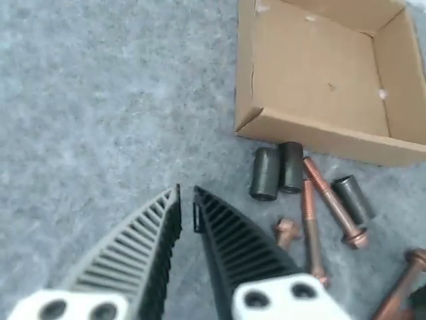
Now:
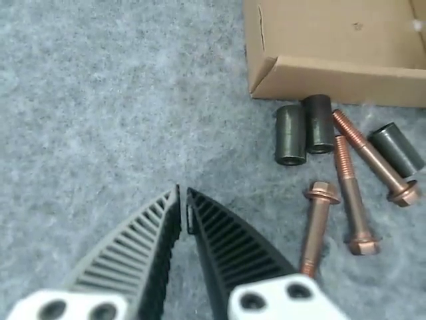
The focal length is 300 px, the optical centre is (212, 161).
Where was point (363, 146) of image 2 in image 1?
[326, 192]
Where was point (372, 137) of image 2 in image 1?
[334, 184]
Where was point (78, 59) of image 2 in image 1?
[82, 77]
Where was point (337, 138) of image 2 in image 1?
[305, 182]
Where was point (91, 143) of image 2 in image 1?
[83, 157]
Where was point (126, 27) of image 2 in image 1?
[130, 55]
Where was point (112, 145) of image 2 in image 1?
[103, 161]
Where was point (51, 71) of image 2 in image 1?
[55, 85]
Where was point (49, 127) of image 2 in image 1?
[46, 136]
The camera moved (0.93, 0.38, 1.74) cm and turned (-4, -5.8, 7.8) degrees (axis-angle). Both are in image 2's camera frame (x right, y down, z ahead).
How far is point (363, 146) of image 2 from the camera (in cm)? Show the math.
In image 1: (326, 192)
Lens distortion: small
Corrected for the turn = (326, 192) rotated by (4, 5.8, -7.8) degrees = (364, 153)
Disparity in y = 153 - 146 = 7 px, too small to triangulate
Depth by eye ≈ 19.7 cm
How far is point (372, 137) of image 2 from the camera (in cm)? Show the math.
In image 1: (334, 184)
Lens distortion: small
Corrected for the turn = (334, 184) rotated by (4, 5.8, -7.8) degrees = (371, 144)
Disparity in y = 144 - 137 = 7 px, too small to triangulate
Depth by eye ≈ 20.1 cm
